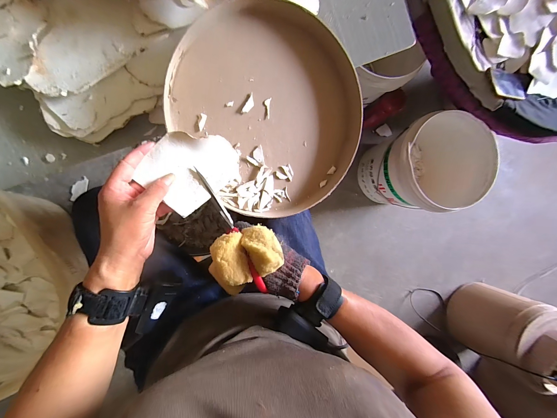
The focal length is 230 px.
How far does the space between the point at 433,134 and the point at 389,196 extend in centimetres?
32.8

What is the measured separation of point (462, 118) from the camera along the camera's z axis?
2.519 feet

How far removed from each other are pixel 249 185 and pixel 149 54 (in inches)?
9.23

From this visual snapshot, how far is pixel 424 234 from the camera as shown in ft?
3.344

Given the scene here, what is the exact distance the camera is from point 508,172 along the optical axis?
3.081 feet

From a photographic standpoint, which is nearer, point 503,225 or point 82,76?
point 82,76

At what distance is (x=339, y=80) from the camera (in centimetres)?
38.7

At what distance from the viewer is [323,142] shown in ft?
1.401

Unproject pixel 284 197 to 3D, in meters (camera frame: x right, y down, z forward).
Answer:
(0.011, -0.021, 0.424)

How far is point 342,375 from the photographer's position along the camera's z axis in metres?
0.196

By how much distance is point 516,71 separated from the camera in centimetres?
65.3

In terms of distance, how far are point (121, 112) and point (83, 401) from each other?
34.5 cm

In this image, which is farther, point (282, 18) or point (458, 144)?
point (458, 144)

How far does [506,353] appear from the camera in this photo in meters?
0.760

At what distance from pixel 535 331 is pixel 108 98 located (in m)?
1.204

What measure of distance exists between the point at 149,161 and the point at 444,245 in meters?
1.167

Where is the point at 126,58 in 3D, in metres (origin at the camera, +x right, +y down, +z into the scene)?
(-0.213, -0.209, 0.328)

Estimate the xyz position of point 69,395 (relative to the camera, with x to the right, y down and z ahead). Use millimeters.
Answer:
(-197, 176, 221)

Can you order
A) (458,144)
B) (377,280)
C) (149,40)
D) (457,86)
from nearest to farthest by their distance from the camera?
(149,40) < (457,86) < (458,144) < (377,280)

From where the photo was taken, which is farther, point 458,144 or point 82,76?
point 458,144

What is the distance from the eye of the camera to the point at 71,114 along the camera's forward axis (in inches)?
12.99

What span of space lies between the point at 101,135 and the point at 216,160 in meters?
0.191

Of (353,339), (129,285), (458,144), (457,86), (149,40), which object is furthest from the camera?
(458,144)
